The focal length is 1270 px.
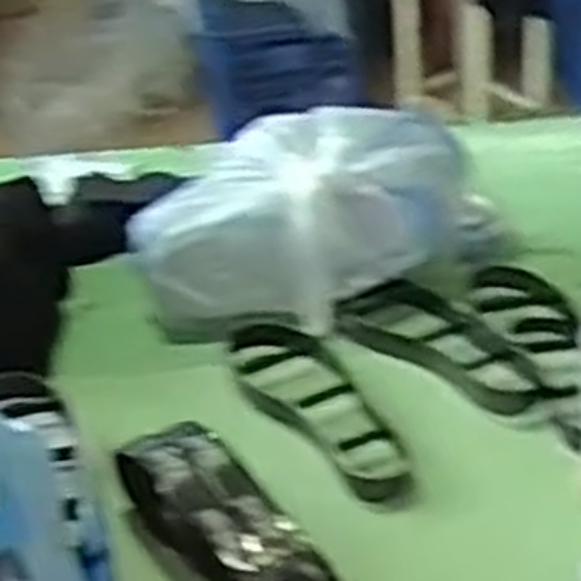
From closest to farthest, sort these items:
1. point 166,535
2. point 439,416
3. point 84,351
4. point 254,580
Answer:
point 254,580
point 166,535
point 439,416
point 84,351

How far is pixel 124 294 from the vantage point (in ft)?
4.491

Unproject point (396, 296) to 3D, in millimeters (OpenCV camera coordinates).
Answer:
(113, 6, 1354)

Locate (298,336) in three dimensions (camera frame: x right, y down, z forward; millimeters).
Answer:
(8, 46, 1284)

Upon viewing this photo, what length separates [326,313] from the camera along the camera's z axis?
1.334m

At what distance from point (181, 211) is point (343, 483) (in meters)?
0.367

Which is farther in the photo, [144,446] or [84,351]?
[84,351]

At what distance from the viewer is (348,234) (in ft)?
4.346

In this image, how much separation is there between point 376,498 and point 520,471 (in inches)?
5.34

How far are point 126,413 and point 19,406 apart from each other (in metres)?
0.140

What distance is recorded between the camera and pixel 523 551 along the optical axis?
1071 mm

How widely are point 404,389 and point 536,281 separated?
0.763 feet

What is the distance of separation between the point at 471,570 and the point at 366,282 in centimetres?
35.8

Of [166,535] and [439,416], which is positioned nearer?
[166,535]

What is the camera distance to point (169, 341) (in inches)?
53.48

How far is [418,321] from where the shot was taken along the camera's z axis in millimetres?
1330

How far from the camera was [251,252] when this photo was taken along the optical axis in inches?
51.39

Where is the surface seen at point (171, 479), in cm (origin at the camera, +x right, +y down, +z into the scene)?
(-9.8, 15.6, 105.9)

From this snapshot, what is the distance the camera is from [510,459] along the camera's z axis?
1165 mm

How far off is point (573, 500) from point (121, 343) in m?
0.504

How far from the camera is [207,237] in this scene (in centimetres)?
130.9

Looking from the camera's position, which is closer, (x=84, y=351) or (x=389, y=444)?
(x=389, y=444)

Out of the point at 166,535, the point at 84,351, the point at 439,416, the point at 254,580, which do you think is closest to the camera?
the point at 254,580
